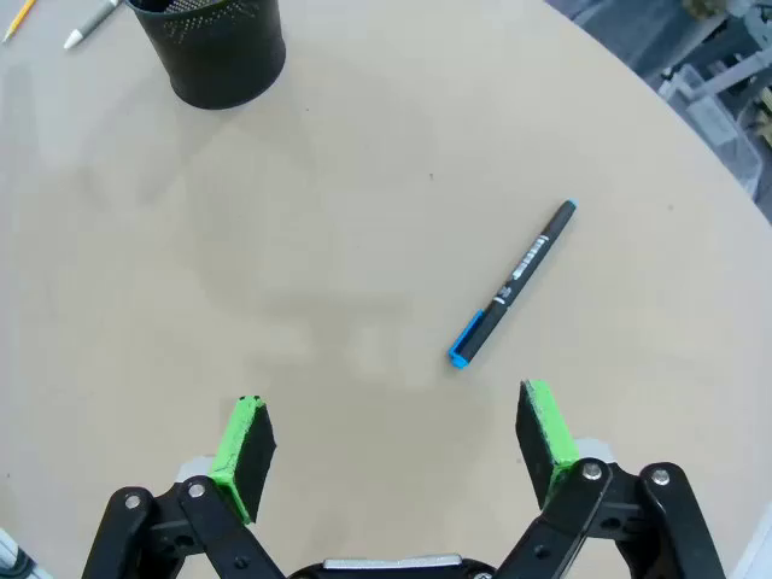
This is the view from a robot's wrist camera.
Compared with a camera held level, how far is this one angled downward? 80°
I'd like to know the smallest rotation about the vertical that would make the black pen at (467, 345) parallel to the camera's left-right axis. 50°
